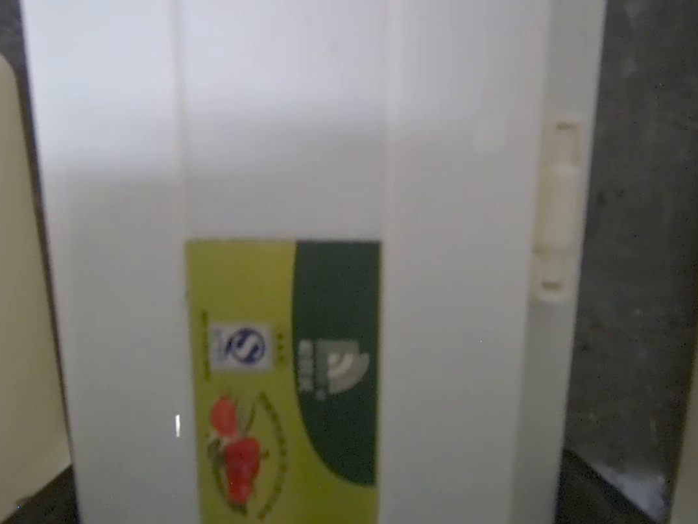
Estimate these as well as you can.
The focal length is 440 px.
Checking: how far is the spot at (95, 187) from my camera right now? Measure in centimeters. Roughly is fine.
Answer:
6
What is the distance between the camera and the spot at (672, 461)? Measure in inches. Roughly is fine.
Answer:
4
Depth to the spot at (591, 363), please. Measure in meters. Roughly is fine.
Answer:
0.10
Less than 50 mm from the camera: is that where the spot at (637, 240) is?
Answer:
No
